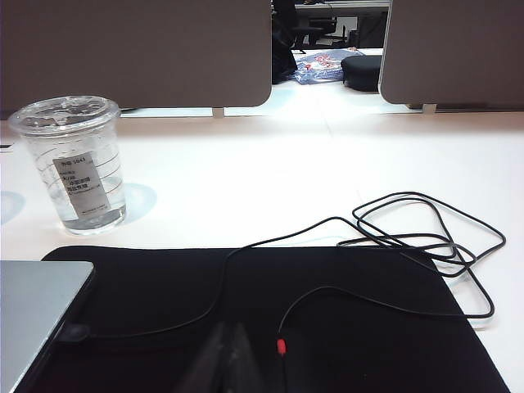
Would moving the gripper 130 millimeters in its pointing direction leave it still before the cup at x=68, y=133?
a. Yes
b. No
a. Yes
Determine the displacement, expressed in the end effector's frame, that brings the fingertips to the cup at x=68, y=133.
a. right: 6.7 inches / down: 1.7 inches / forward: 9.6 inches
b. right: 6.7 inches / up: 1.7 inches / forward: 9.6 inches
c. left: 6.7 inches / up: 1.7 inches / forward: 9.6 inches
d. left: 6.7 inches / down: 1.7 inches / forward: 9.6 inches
d. left: 6.7 inches / down: 1.7 inches / forward: 9.6 inches
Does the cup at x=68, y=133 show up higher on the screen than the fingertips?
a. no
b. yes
b. yes
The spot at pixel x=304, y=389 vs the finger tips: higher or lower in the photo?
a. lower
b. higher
a. lower
